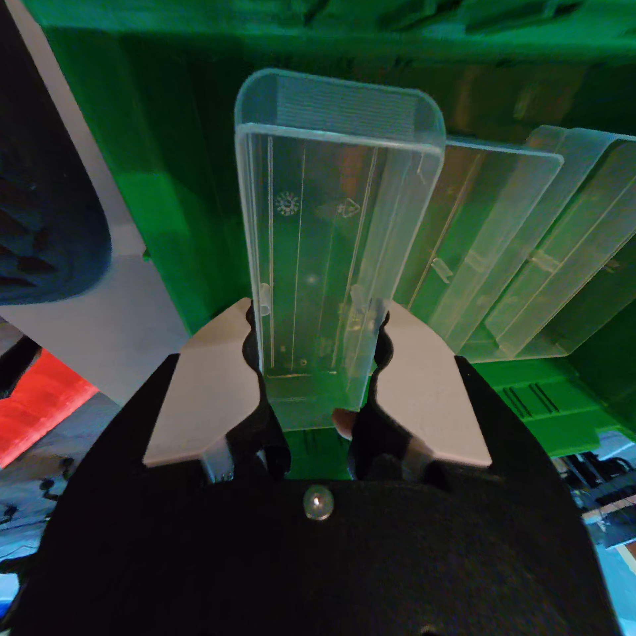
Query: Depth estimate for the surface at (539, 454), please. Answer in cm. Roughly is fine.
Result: 6
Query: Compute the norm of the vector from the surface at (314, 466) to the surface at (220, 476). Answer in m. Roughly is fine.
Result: 0.13
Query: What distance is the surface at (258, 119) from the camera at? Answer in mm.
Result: 62
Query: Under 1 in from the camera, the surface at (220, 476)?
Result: No.
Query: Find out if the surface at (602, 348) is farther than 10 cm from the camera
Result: Yes.
